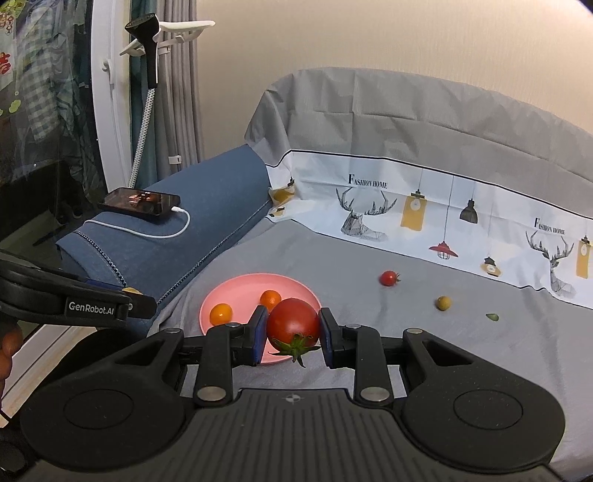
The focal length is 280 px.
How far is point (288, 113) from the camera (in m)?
0.765
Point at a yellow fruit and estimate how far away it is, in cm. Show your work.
Position in the image: (221, 313)
Edges: (209, 316), (232, 311)
Size in the image = √((232 − 209)² + (316 − 311)²) = 24 px
True size ≈ 3.8 cm
Depth = focal length × true size / size in the image = 280 × 3.8 / 24 = 44.3 cm
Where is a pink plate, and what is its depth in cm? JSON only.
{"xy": [241, 291], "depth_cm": 49.6}
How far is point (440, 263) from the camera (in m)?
0.600
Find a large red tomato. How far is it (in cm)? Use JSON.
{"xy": [293, 323], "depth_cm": 12.4}
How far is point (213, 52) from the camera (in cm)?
91.6
